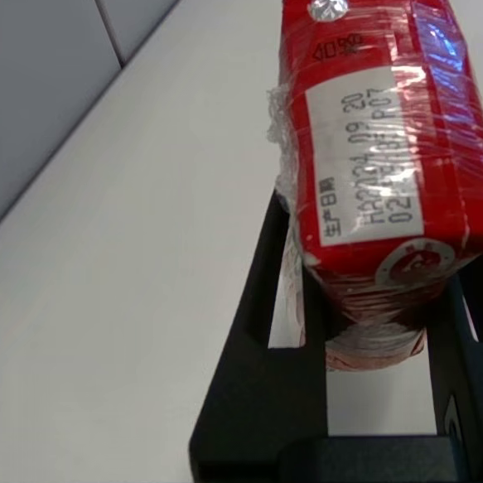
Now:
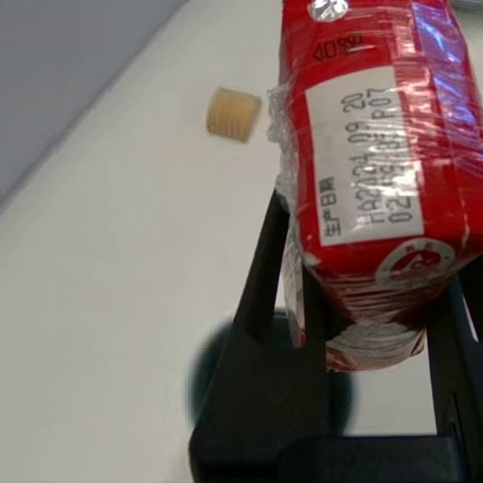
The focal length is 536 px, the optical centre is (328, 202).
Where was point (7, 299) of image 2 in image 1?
[219, 92]
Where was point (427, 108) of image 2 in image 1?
moved
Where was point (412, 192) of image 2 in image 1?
moved
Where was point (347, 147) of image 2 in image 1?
moved
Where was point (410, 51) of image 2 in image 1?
moved
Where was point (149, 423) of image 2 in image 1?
hidden
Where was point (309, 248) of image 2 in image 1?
on the gripper
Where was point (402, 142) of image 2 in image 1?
moved
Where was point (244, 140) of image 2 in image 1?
out of view
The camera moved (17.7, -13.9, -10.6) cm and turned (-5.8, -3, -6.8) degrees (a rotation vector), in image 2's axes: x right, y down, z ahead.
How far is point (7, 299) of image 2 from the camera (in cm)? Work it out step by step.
Same point in image 1: (219, 92)
Lens distortion: small
Without the rotation = (219, 92) rotated by (5.8, 3, 6.8) degrees = (263, 25)
Shift in y = 25 - 299 = -274 px
Pixels from centre = 25 - 202 = -177 px
Depth = (focal length × move down - pixels from centre × move ahead) / shift = (536 × (-13.9) - (-177) × (-10.6)) / (-274) = (-7450.4 - 1876.2) / (-274) = -9326.6 / (-274) = 34.0 cm
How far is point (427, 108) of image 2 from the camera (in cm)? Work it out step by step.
Same point in image 1: it moved, so can't triangulate
Estimated depth ≈ 7.6 cm
